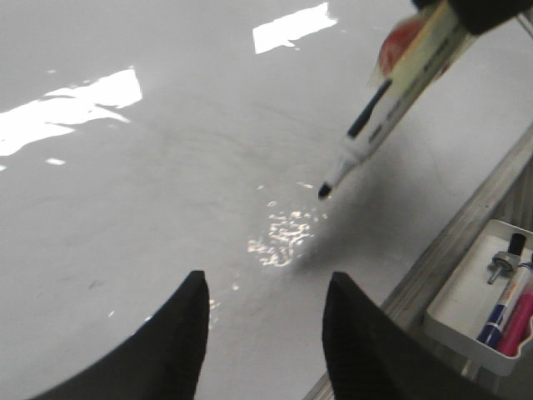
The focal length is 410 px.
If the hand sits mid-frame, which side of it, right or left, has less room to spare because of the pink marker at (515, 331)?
right
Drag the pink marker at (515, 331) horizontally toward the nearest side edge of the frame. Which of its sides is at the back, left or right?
left
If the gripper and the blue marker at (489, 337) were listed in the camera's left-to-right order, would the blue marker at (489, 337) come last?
yes
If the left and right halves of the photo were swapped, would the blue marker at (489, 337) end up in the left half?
yes
